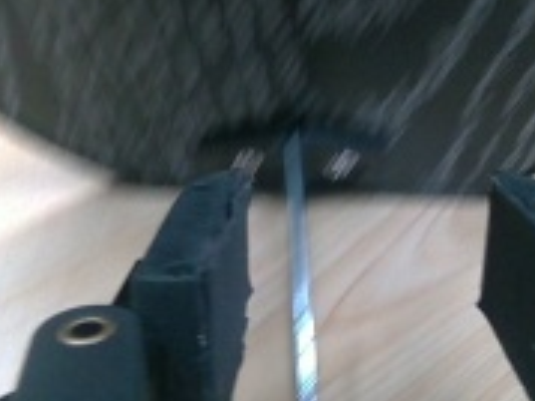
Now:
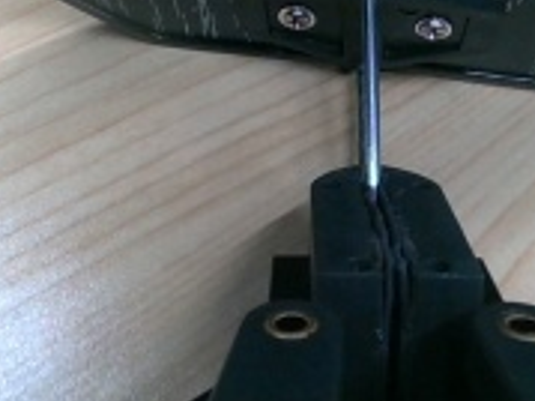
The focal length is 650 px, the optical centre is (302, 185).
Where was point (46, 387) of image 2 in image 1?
hidden
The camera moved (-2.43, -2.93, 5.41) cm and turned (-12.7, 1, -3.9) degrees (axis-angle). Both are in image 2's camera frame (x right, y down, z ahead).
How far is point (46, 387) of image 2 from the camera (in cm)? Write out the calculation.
In image 1: hidden, so can't triangulate
Depth by eye ≈ 9.9 cm
